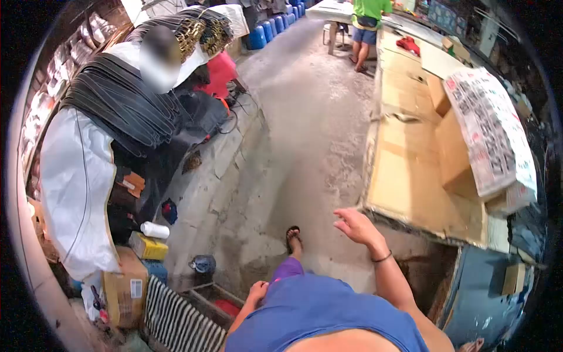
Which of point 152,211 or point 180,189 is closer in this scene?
point 152,211

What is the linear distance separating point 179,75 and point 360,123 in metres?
1.658

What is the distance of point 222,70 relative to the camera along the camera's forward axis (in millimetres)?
1123

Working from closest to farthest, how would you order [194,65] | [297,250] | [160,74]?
[160,74] < [194,65] < [297,250]

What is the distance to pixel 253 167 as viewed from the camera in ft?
5.081

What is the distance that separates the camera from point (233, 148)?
1.389 m

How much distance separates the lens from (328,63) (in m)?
2.048

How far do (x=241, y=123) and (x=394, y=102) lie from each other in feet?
3.615

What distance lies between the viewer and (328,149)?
163.1 cm

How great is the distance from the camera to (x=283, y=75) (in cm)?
210.9

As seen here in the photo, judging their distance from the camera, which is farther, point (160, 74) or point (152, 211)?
point (152, 211)

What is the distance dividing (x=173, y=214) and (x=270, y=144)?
1126mm

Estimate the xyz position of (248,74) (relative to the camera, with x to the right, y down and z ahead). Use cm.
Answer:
(-48.8, -146.1, 216.9)

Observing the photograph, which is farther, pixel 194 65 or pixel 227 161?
pixel 227 161

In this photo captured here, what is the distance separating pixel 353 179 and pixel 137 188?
1.564m

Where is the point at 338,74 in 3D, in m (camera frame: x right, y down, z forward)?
(0.681, -1.299, 1.881)

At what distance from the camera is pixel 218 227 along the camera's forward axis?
134.5cm

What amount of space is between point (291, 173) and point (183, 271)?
120.3cm

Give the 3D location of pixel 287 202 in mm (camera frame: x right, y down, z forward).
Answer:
(36, 196, 1539)

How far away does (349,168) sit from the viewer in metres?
1.508

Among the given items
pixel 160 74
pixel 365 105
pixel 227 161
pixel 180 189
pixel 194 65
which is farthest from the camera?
pixel 365 105

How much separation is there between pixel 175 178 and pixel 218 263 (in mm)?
737

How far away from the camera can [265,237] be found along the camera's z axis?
136.3 centimetres
